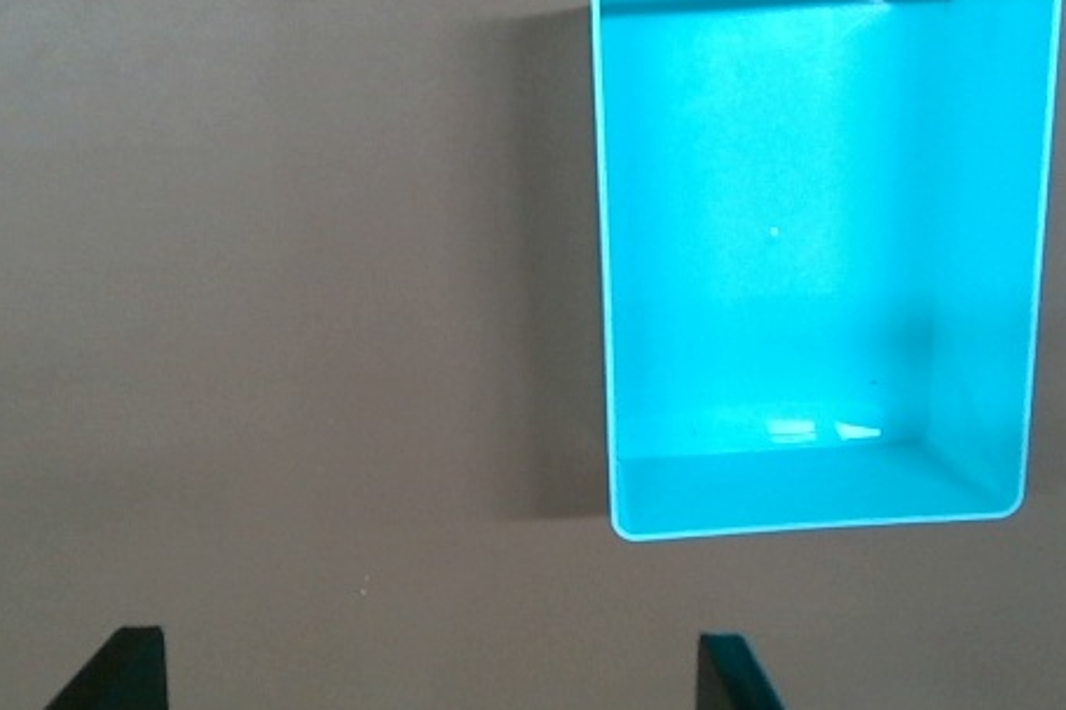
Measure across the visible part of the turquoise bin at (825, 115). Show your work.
True size ≈ 25.1 cm
Edge pixels: (603, 245), (1043, 229)
Size in the image = √((1043 - 603)² + (245 - 229)²) = 440 px
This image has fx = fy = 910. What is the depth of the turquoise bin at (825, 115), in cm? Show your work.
Distance from the camera = focal length · true size / size in the image = 910 · 25.1 / 440 = 51.9 cm
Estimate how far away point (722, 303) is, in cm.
60.2
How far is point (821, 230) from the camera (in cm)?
59.1
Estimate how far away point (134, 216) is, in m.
0.586
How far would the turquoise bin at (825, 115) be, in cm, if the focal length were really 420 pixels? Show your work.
Distance from the camera = focal length · true size / size in the image = 420 · 25.1 / 440 = 24.0 cm
